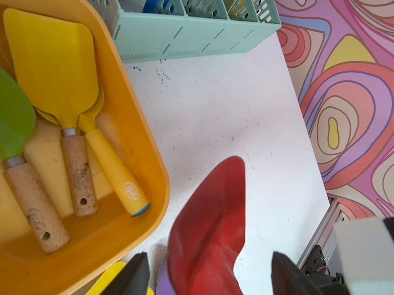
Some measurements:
1. Lateral shift needed to align the end effector with the storage box at (141, 233)? Report lengths in m.
The sideways correction needed to align the end effector with the storage box at (141, 233) is 0.068m left.
2. In image terms, is the yellow handle at (111, 164) left of the end effector?
yes
3. Report the distance the yellow handle at (111, 164) lies ahead of the fingertips along the gripper's heading. Report lengths in m.
Ignoring sideways offset, the yellow handle at (111, 164) is ahead of the fingertips along the gripper's axis by 0.121m.
